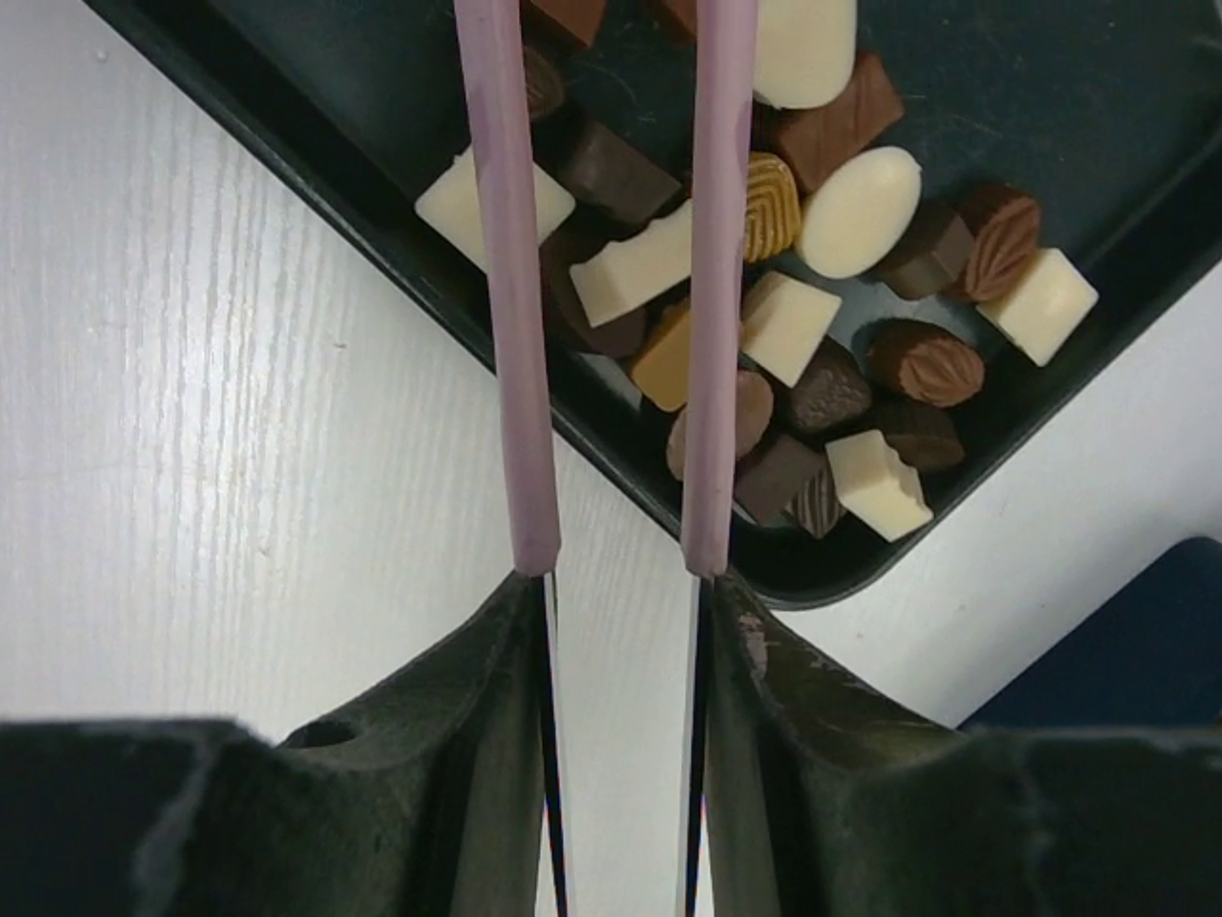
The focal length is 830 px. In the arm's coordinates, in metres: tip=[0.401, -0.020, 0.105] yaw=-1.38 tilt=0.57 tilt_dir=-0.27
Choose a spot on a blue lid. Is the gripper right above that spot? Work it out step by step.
Blue lid: pixel (1209, 621)
Going straight down, the gripper lands at: (552, 440)
Gap right in the image ≈ 0.243 m
Gap up in the image ≈ -0.096 m
Image right, in the arm's axes = (cos(yaw), sin(yaw)) = (cos(-1.38), sin(-1.38)) = (0.190, -0.982)
Image up, in the arm's axes = (-sin(yaw), cos(yaw)) = (0.982, 0.190)
Move = gap right * image right + gap up * image up = 0.243 * (0.190, -0.982) + (-0.096) * (0.982, 0.190) = (-0.048, -0.257) m
Target = tip + move = (0.401, -0.020) + (-0.048, -0.257) = (0.353, -0.277) m
Distance to move = sqrt((-0.048)^2 + (-0.257)^2) = 0.261 m
Lined up (within 0.02 m)? 0.261 >= 0.02, so no
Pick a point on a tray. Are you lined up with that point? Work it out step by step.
Tray: pixel (1142, 106)
Going straight down, the gripper lands at: (552, 440)
Gap right in the image ≈ 0.188 m
Gap up in the image ≈ 0.081 m
Image right, in the arm's axes = (cos(yaw), sin(yaw)) = (cos(-1.38), sin(-1.38)) = (0.190, -0.982)
Image up, in the arm's axes = (-sin(yaw), cos(yaw)) = (0.982, 0.190)
Move = gap right * image right + gap up * image up = 0.188 * (0.190, -0.982) + 0.081 * (0.982, 0.190) = (0.115, -0.169) m
Target = tip + move = (0.401, -0.020) + (0.115, -0.169) = (0.516, -0.189) m
Distance to move = sqrt(0.115^2 + (-0.169)^2) = 0.204 m
Lined up (within 0.02 m)? 0.204 >= 0.02, so no
